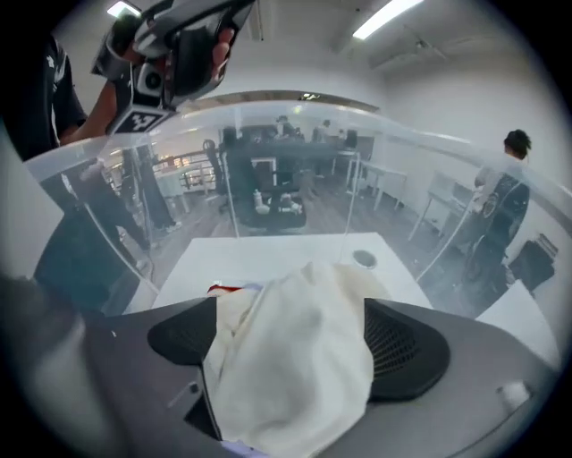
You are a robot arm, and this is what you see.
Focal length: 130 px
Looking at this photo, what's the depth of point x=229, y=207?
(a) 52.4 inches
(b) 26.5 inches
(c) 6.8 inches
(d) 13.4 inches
(b) 26.5 inches

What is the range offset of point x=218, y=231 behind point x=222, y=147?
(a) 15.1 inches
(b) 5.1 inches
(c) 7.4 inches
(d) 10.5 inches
(c) 7.4 inches

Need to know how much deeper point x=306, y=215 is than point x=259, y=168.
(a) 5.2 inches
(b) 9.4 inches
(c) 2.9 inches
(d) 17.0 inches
(a) 5.2 inches

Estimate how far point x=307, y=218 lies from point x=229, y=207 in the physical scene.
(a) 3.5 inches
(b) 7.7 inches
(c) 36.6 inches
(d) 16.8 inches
(d) 16.8 inches

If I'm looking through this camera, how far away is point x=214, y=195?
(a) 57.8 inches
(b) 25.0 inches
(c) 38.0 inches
(b) 25.0 inches

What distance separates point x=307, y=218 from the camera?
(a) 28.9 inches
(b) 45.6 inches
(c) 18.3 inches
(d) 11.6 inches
(a) 28.9 inches

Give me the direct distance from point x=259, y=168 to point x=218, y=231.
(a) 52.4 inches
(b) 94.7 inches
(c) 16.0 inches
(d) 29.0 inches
(c) 16.0 inches

